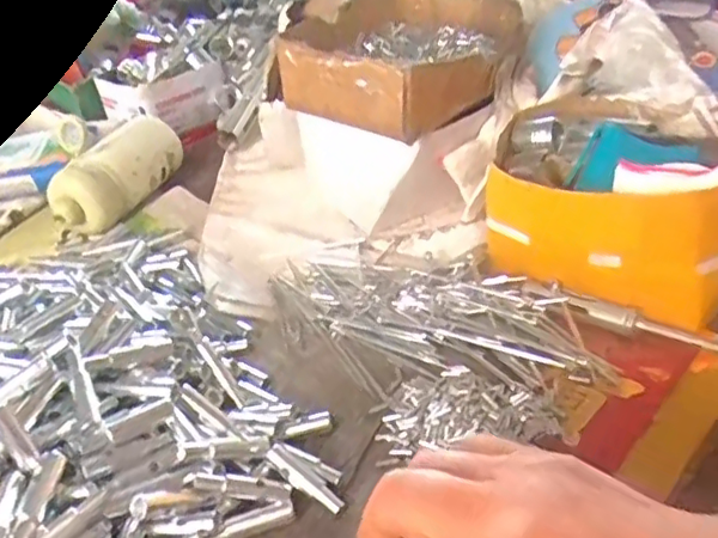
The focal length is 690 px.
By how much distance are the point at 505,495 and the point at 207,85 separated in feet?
2.201

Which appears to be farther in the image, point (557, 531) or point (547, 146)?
point (547, 146)

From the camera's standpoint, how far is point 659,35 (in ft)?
1.633

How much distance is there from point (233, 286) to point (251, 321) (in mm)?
51

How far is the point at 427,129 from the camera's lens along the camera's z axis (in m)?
0.549

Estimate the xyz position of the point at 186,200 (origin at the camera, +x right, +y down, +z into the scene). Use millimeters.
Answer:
(-168, -67, 667)

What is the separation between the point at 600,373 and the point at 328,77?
30.4 centimetres

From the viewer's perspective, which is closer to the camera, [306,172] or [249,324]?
[249,324]

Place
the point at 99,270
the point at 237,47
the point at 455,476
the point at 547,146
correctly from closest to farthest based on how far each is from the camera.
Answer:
1. the point at 455,476
2. the point at 547,146
3. the point at 99,270
4. the point at 237,47

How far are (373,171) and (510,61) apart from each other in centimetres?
14.2

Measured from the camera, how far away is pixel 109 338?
1.377 ft

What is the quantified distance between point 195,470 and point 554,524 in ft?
0.664

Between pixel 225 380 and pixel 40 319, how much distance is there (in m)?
0.122

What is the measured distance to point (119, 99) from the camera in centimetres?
79.5

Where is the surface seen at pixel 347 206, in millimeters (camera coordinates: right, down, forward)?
(-10, -57, 625)

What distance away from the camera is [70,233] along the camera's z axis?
0.648 meters

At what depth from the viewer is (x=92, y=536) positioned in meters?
0.323

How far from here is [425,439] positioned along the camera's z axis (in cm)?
38.5

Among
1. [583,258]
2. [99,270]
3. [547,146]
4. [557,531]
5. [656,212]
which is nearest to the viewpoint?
[557,531]

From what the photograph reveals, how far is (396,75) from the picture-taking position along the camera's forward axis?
19.61 inches

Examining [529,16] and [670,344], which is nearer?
[670,344]

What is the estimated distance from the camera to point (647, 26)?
1.643ft

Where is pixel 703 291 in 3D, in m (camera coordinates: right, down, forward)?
(0.206, 0.013, 0.413)
